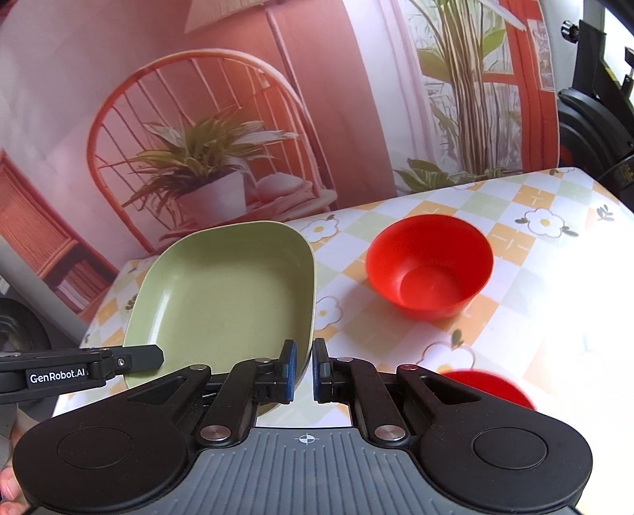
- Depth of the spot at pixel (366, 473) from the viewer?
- 1.8 in
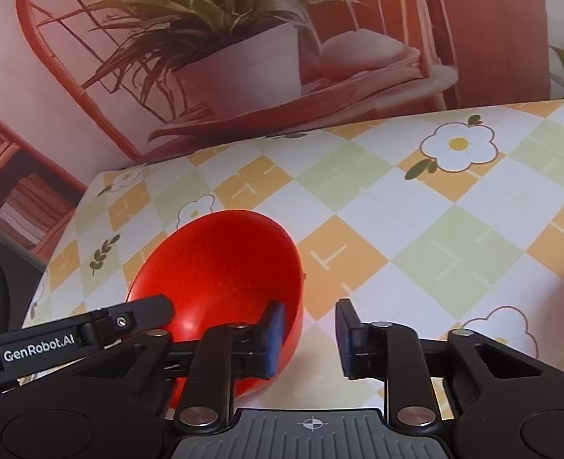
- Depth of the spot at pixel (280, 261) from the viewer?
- 8.0 in
